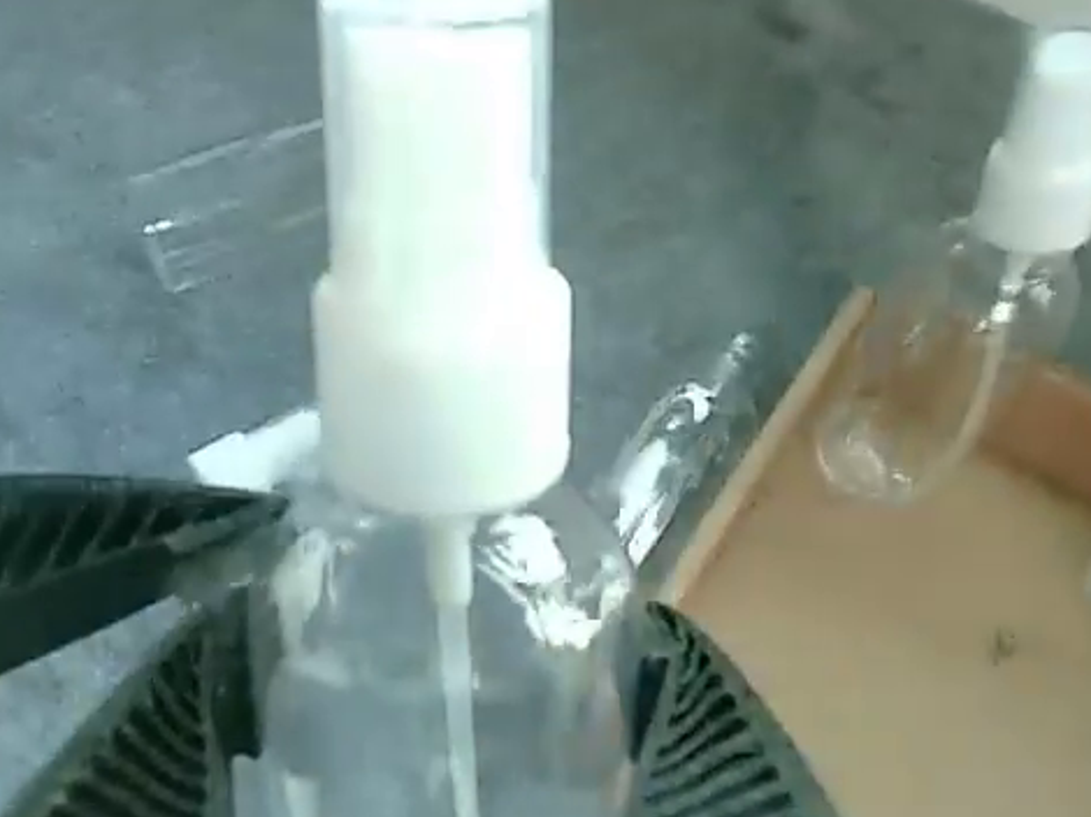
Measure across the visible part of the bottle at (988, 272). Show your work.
Real size ≈ 3.4 cm
Opposite edges: (938, 242), (1071, 322)
Apparent size = √((1071 − 938)² + (322 − 242)²) = 155 px
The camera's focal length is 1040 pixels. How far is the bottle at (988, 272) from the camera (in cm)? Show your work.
Distance = focal length × real size ÷ apparent size = 1040 × 3.4 ÷ 155 = 22.8 cm
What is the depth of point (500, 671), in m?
0.11
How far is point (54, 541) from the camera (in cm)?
13.8
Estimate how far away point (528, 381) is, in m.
0.11
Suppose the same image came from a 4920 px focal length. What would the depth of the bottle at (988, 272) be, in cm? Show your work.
Distance = focal length × real size ÷ apparent size = 4920 × 3.4 ÷ 155 = 107.9 cm
